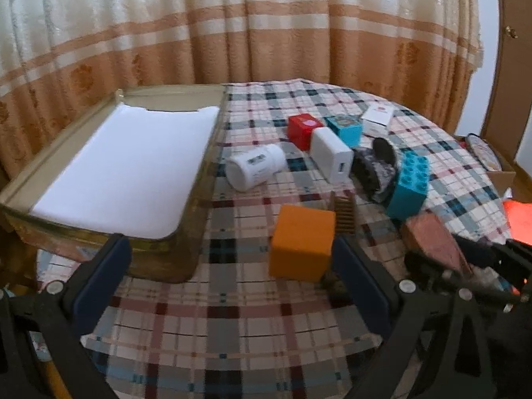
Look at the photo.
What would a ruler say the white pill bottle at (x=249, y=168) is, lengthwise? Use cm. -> 6.3 cm.
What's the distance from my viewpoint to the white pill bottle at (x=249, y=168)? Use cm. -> 21.6 cm.
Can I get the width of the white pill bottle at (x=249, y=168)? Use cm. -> 3.2 cm.
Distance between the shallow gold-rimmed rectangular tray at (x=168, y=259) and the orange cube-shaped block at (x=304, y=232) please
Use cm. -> 8.7 cm.
